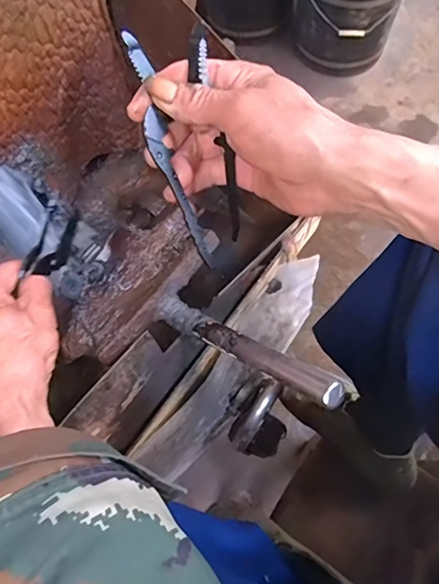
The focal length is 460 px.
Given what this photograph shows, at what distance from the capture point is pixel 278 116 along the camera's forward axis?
10.23 inches

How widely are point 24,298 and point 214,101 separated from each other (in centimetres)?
19.2

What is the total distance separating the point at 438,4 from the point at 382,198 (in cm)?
207.4

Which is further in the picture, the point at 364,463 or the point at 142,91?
the point at 364,463

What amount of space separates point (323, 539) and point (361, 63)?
1.55 m

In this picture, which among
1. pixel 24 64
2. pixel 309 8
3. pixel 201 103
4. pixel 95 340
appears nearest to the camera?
pixel 201 103

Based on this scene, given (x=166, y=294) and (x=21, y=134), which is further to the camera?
(x=21, y=134)

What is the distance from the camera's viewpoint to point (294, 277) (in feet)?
1.81

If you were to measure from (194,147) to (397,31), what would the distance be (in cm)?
184.9

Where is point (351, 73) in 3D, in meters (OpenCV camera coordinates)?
(0.482, -0.802, 1.701)

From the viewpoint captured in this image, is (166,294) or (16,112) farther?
(16,112)

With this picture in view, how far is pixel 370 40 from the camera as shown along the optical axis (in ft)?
5.18

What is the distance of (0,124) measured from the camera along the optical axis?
449mm

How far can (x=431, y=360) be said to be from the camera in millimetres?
361

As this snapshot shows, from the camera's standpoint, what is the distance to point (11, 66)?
0.44 metres

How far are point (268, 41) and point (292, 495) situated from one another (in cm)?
169.9

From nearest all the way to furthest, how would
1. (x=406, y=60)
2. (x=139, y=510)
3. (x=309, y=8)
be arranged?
(x=139, y=510), (x=309, y=8), (x=406, y=60)

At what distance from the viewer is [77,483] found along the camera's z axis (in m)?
0.23

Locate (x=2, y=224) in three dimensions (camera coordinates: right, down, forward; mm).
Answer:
(-229, -71, 489)

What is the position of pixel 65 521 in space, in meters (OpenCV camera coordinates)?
(-0.073, 0.109, 0.220)

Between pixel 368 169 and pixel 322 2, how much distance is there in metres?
1.48

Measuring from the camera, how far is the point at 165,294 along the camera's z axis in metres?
0.40

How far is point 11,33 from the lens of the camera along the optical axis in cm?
42.4
